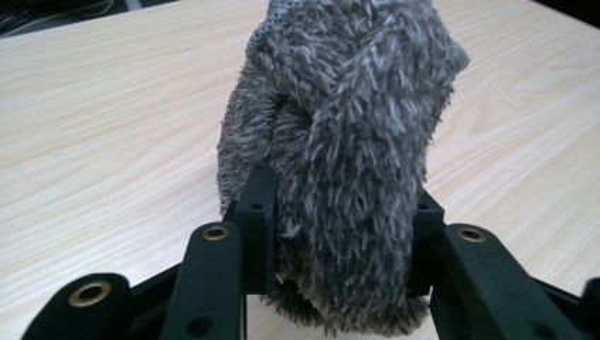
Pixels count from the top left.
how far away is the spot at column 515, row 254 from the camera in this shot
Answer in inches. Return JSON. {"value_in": 7.9}
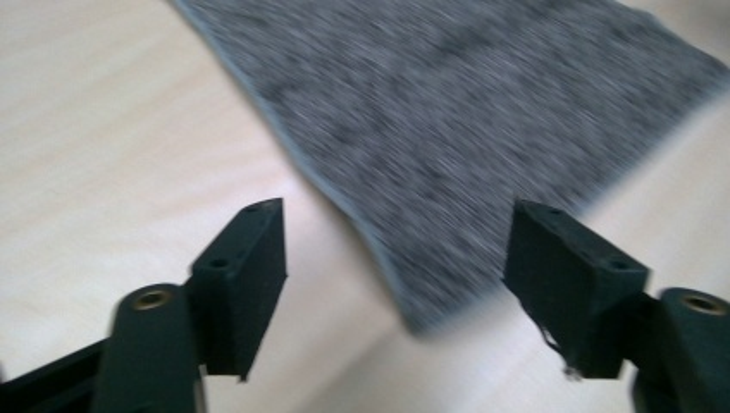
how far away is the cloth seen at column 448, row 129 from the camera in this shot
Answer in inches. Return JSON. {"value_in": 8.0}
